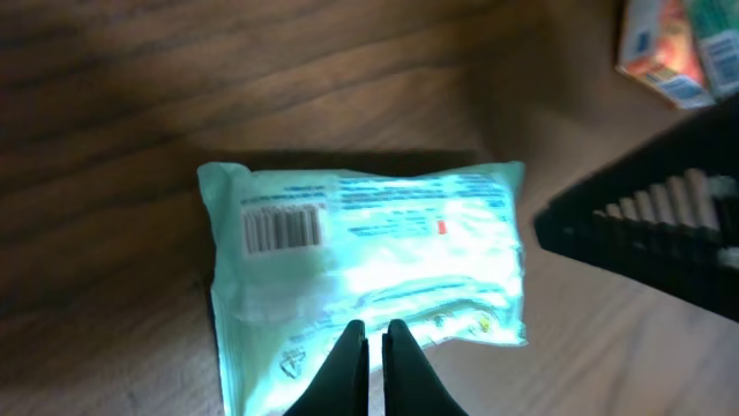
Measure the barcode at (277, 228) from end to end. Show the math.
Actual span ≈ 2.3 cm
Opposite edges: (244, 233), (319, 223)
Span in pixels = √((319 − 244)² + (233 − 223)²) = 76 px
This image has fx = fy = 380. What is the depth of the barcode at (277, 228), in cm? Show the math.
Distance = focal length × actual span ÷ span in pixels = 380 × 2.3 ÷ 76 = 11.5 cm
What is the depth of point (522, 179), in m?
0.192
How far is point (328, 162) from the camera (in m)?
0.149
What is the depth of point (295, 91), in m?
0.144
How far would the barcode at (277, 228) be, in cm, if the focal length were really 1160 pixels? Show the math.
Distance = focal length × actual span ÷ span in pixels = 1160 × 2.3 ÷ 76 = 35.1 cm
